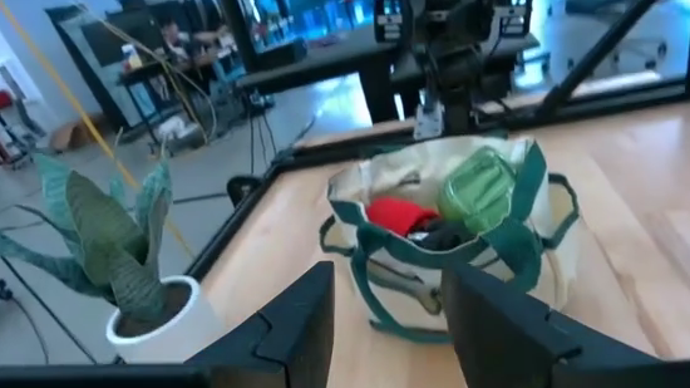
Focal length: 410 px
From the lens, the green spray bottle seen at (481, 186) is about 31.9cm away.
The point at (318, 40) has a depth from the camera of 131.6cm.
The z-distance from the camera to the point at (294, 3) is 98.4cm.
In camera coordinates, the point at (285, 295) has a depth of 8.3cm.
